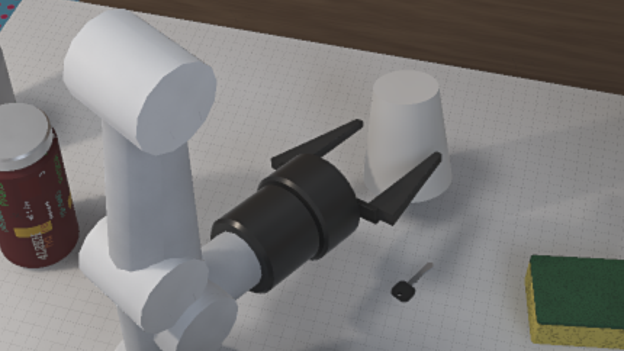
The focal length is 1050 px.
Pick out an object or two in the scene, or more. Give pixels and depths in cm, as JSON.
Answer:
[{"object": "sponge", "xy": [595, 303], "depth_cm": 91.5}]

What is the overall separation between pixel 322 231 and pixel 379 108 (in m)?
0.144

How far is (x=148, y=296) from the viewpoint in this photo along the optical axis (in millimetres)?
726

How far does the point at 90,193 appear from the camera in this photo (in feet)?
3.396

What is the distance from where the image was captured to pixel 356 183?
104.9 centimetres

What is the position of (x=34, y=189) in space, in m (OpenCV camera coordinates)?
(-0.239, 0.012, 0.890)

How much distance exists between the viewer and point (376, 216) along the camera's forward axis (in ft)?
2.918

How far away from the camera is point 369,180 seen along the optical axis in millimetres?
998

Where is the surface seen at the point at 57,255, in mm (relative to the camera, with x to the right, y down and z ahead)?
(-237, 75, 965)

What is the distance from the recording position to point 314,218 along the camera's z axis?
0.866 metres

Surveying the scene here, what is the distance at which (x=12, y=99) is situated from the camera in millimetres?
1032

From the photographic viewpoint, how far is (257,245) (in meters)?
0.830
